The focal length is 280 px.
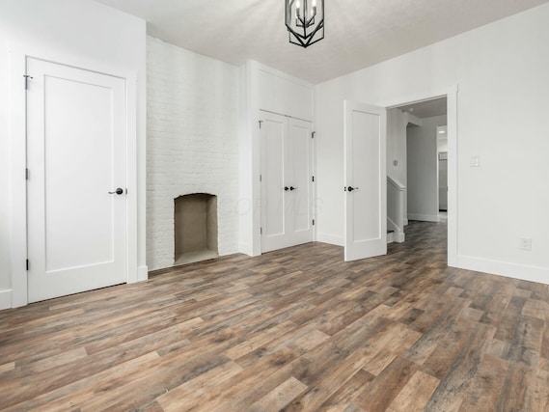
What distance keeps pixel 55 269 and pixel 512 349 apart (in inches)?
137

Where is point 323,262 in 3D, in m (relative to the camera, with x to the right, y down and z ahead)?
(0.62, 0.73, 3.63)

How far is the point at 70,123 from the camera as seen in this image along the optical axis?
2.51m

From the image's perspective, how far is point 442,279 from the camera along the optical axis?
119 inches

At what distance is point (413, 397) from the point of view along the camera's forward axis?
132cm

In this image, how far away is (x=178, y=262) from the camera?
364 centimetres

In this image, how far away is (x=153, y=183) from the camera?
10.9ft

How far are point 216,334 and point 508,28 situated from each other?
4.15 m

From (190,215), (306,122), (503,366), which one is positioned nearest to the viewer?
(503,366)

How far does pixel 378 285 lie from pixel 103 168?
2.95m

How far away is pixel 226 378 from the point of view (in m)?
1.42

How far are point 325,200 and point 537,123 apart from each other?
273 centimetres

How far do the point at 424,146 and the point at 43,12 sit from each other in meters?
8.40

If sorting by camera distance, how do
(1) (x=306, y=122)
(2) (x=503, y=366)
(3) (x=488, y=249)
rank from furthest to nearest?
(1) (x=306, y=122) → (3) (x=488, y=249) → (2) (x=503, y=366)

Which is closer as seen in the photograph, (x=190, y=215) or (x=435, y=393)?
(x=435, y=393)

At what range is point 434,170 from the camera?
7.85 metres

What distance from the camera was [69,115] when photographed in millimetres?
2498

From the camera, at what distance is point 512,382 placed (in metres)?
1.45

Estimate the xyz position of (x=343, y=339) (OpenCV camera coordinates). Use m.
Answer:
(0.43, 0.85, 1.82)

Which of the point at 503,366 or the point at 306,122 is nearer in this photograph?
the point at 503,366

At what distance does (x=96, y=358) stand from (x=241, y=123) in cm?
338

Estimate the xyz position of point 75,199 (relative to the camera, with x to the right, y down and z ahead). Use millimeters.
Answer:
(-1861, -63, 2544)
